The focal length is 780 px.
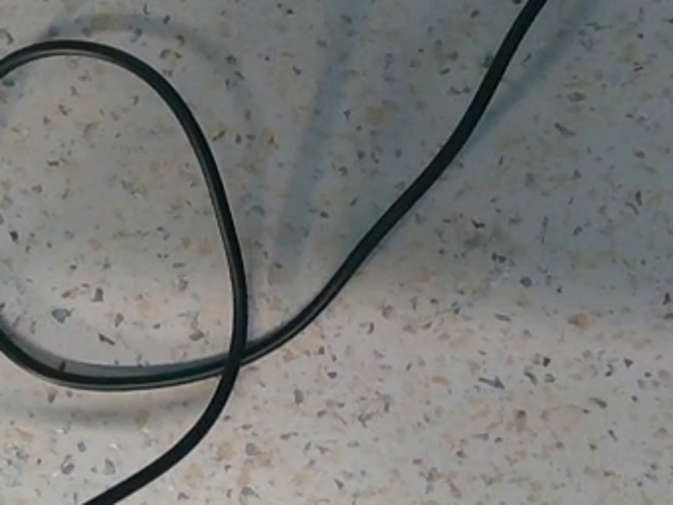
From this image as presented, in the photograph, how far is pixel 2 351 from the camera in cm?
17.2

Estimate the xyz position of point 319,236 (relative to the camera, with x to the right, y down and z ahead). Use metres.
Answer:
(-0.004, -0.004, 0.170)

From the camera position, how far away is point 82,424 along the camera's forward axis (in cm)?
17.5

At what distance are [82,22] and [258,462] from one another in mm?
107

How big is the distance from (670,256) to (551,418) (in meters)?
0.043

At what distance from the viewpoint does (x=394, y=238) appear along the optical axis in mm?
169

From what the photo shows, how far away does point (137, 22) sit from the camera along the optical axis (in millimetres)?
173

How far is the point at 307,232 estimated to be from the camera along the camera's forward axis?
170 mm

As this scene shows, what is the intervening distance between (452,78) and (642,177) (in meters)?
0.045

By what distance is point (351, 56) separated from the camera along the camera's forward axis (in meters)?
0.169

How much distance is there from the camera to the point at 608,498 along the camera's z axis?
0.166 m

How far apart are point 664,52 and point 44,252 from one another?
14.3 centimetres

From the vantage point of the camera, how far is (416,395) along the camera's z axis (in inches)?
6.65

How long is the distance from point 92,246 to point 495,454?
0.100 meters

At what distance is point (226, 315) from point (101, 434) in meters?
0.039

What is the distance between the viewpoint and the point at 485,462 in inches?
6.62

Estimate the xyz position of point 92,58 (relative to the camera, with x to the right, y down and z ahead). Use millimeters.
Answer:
(-56, -44, 174)

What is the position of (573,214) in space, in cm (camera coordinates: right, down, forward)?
(5.0, -0.8, 16.6)
